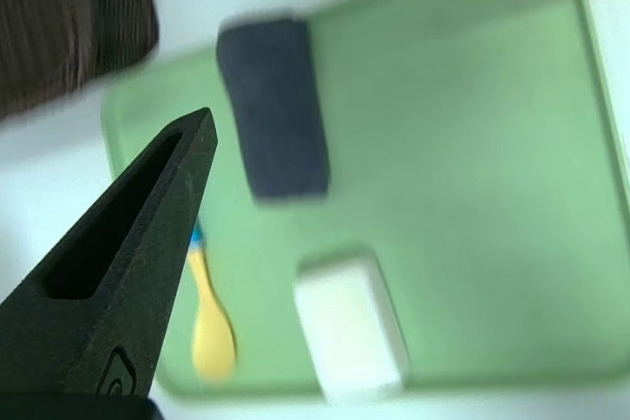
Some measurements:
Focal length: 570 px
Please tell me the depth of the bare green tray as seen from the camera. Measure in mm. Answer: Approx. 360 mm
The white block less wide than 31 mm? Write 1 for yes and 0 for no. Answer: 0
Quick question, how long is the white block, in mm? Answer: Approx. 92 mm
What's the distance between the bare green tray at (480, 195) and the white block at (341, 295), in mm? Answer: Approx. 112 mm
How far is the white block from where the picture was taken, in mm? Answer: Approx. 370 mm
